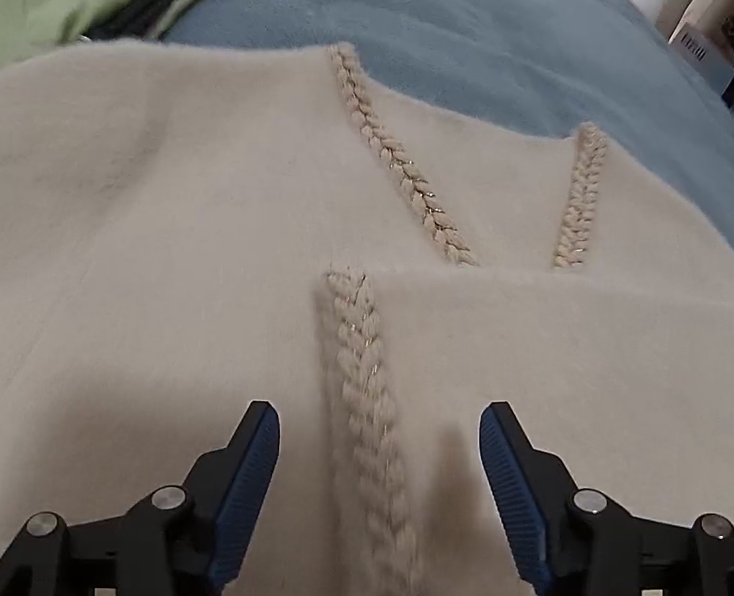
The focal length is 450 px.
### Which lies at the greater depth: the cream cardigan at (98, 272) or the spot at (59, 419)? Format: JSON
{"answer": "cream cardigan at (98, 272)"}

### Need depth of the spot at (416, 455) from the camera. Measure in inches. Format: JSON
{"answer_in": 5.2}

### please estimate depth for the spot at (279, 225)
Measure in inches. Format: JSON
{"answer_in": 6.6}

